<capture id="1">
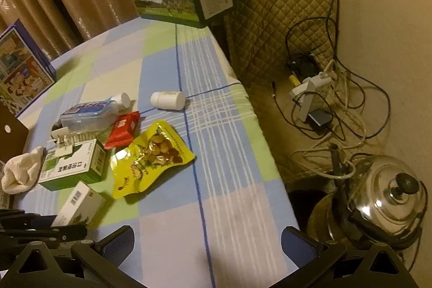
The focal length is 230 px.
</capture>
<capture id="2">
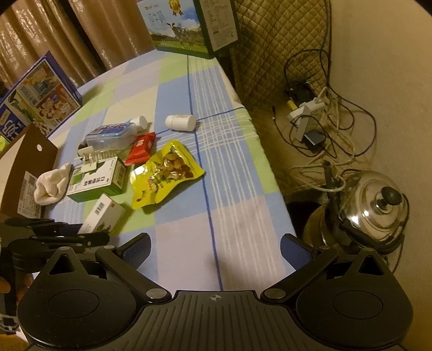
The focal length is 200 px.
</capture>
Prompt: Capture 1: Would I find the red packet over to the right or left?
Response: left

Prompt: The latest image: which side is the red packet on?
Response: left

